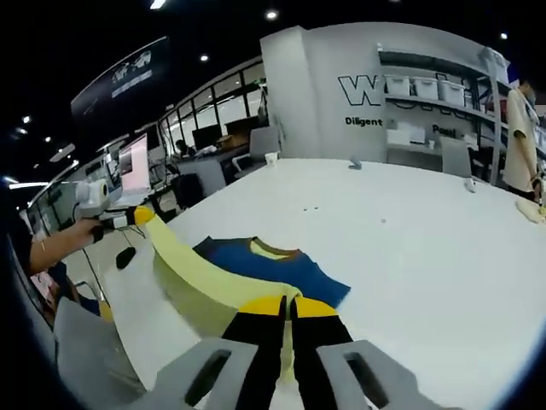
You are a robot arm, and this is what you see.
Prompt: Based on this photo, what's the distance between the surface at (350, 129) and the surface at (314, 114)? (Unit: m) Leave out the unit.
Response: 0.564

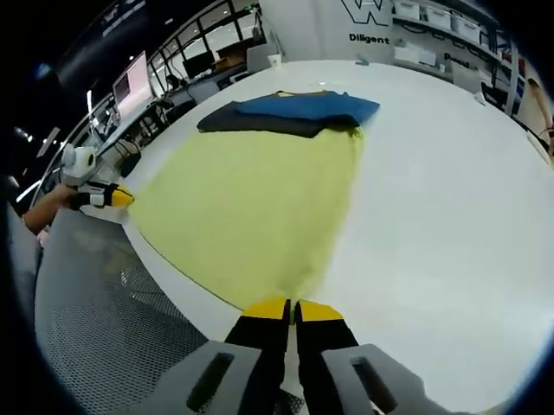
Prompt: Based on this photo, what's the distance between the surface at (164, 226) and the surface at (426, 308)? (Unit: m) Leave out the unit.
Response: 0.306

